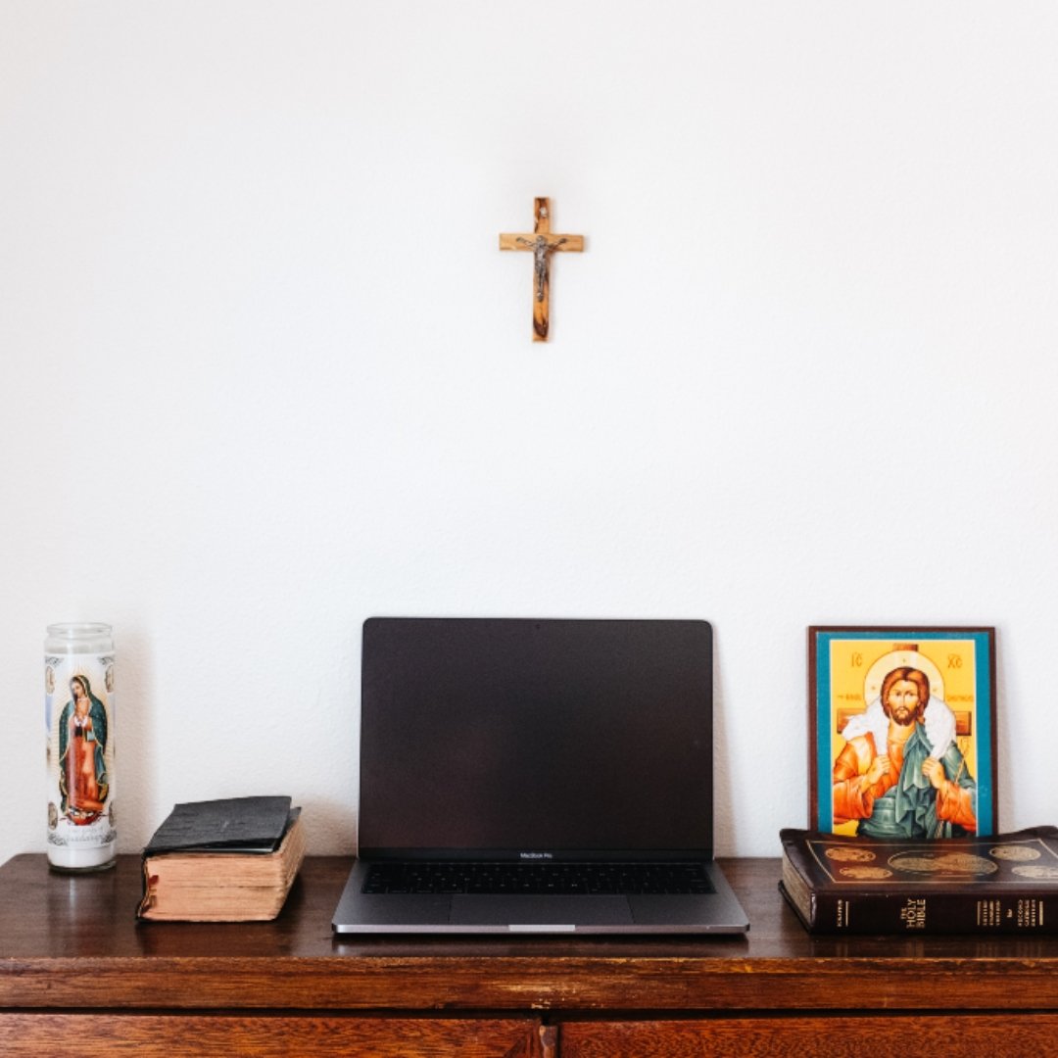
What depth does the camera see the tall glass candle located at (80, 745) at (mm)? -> 1461 mm
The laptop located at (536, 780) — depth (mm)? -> 1498 mm
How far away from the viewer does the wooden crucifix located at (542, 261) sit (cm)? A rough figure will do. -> 150 cm
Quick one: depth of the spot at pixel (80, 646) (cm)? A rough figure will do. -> 147 cm
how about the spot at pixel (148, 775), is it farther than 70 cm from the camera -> yep
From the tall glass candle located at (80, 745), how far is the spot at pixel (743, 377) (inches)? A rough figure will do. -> 26 in
